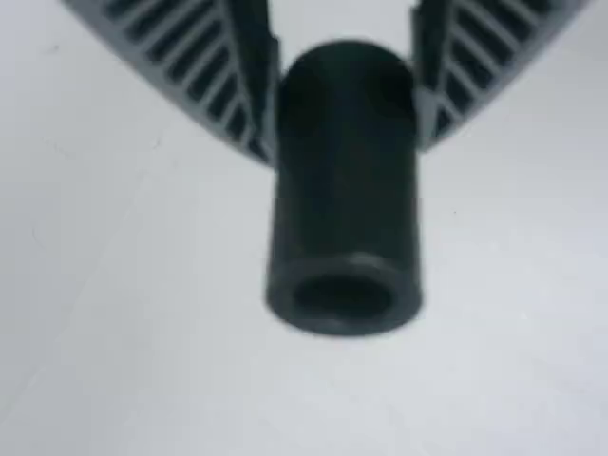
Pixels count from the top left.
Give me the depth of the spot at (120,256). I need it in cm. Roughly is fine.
28

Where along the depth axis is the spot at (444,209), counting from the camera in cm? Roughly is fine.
30

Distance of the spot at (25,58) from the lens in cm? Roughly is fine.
28

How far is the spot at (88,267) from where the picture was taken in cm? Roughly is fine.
28

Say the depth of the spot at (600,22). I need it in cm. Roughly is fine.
31

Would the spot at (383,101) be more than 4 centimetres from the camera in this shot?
Yes

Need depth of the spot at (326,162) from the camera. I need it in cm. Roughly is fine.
9

